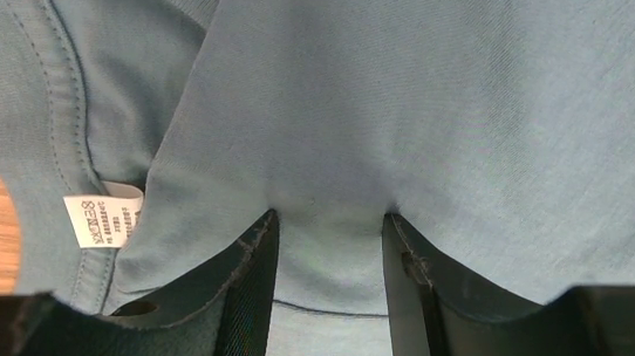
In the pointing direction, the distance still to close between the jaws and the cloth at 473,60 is 1.0 in.
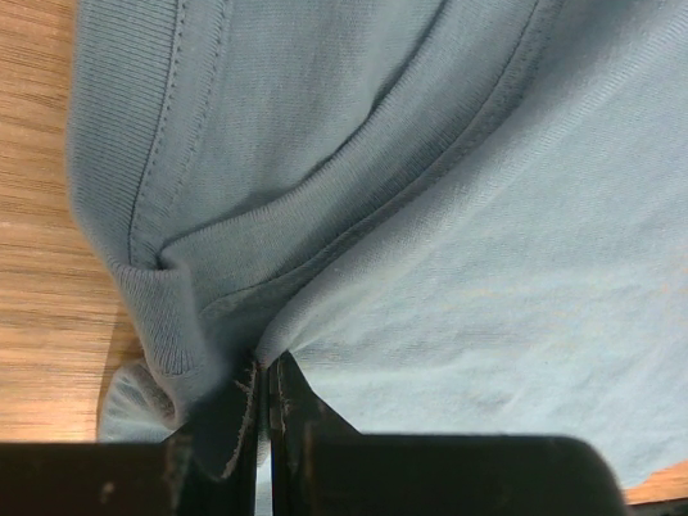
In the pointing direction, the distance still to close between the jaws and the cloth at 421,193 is 0.9 in.
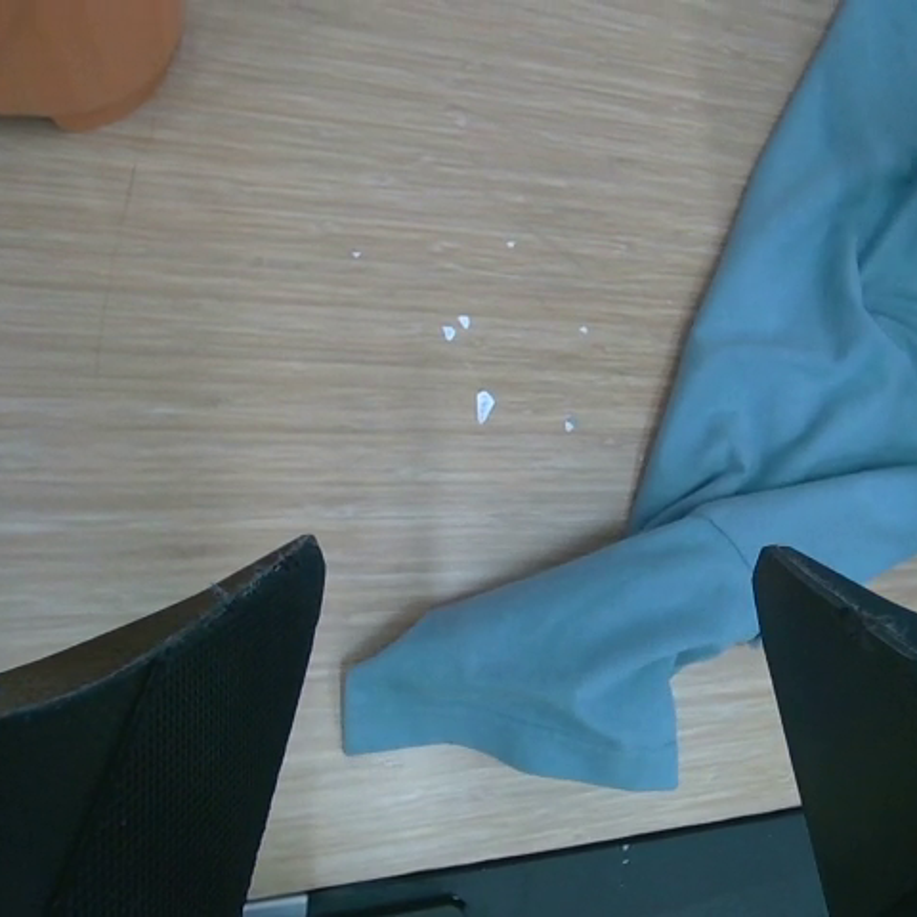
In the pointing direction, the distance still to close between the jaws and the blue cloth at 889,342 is 9.5 in.
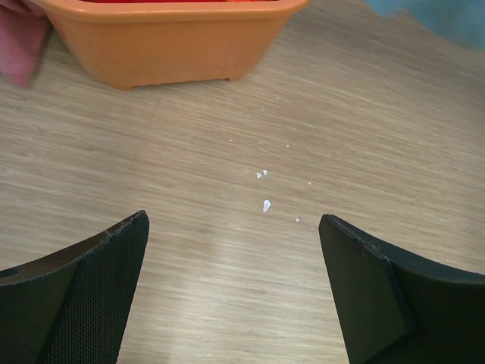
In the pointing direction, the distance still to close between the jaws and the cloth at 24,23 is 10.8 in.
